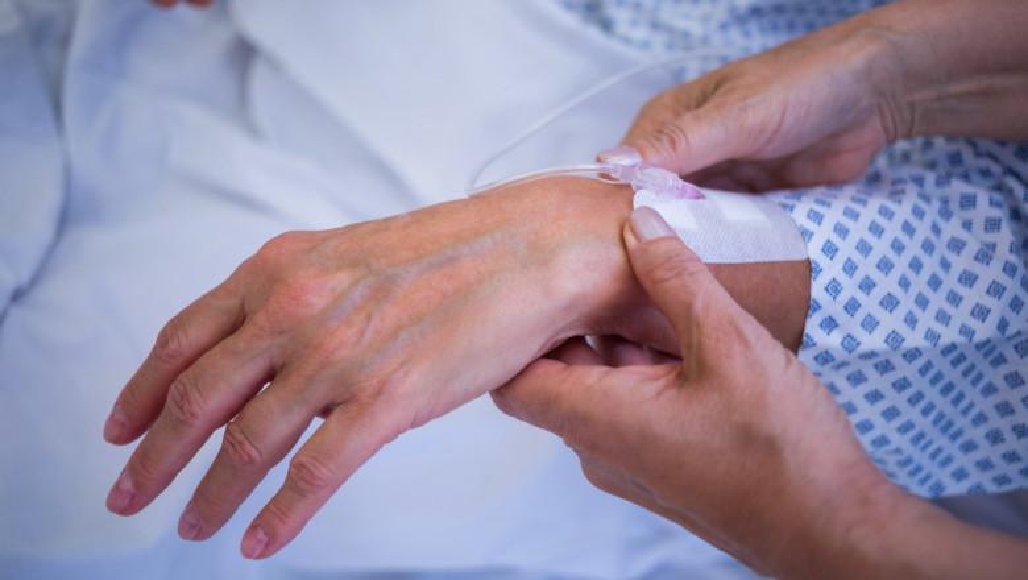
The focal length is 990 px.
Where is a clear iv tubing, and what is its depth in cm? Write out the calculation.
Pixel: (597, 168)
Endpoints: (468, 194), (742, 54)
Size in the image = √((742 − 468)² + (194 − 54)²) = 308 px
Real size ≈ 10.7 cm
Distance = focal length × real size / size in the image = 990 × 10.7 / 308 = 34.4 cm
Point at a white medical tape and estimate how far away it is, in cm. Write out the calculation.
Pixel: (730, 227)
Endpoints: (633, 203), (805, 245)
Size in the image = √((805 − 633)² + (245 − 203)²) = 177 px
Real size ≈ 6.1 cm
Distance = focal length × real size / size in the image = 990 × 6.1 / 177 = 34.1 cm
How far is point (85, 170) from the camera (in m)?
0.41
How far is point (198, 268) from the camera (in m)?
0.39
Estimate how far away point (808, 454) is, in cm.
27.5
